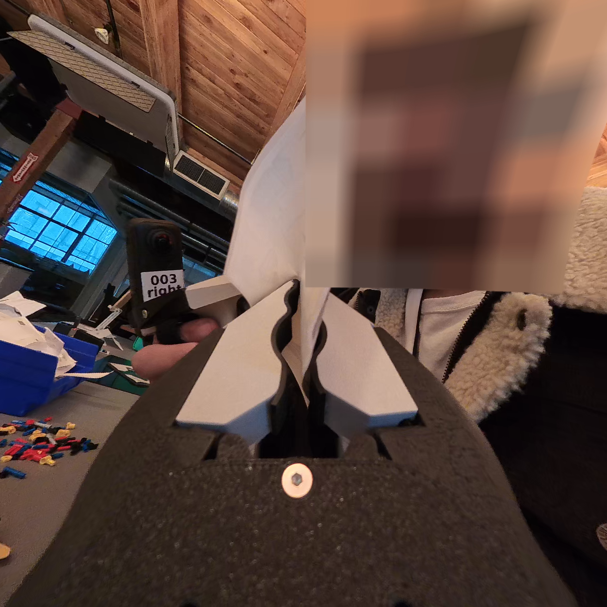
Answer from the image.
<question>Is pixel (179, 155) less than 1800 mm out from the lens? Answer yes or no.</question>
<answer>No.</answer>
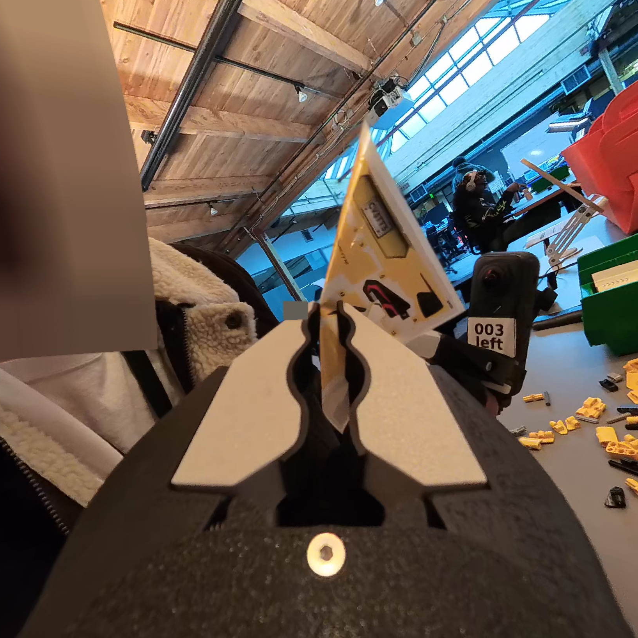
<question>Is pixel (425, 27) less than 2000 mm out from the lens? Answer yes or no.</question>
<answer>No.</answer>
